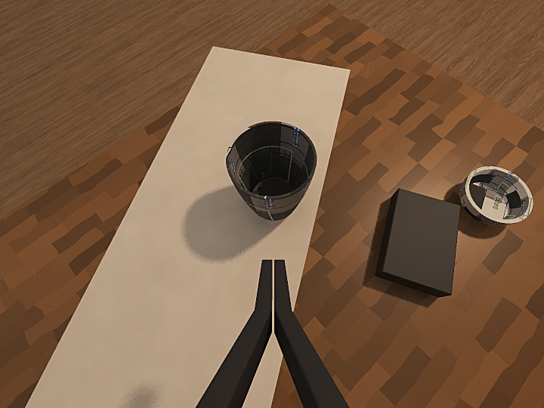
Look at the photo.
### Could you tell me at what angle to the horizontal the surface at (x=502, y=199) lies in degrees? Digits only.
1

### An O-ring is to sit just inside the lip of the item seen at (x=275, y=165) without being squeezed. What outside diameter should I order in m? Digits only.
0.075

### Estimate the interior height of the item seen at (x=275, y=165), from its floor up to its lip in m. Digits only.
0.084

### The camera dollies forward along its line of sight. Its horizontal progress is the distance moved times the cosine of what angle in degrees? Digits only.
66

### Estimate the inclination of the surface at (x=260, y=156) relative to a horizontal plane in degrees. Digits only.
81

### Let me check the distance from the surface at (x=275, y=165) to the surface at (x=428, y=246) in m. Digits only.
0.177

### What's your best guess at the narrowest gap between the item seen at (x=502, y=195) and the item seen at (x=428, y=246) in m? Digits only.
0.010

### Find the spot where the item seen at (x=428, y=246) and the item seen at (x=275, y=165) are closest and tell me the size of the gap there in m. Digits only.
0.094

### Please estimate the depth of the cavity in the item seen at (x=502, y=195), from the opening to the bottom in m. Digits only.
0.020

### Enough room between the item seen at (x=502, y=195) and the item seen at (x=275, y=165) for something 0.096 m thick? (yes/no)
Yes.

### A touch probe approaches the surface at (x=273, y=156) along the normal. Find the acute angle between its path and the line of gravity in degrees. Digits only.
81

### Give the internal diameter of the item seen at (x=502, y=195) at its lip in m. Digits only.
0.059

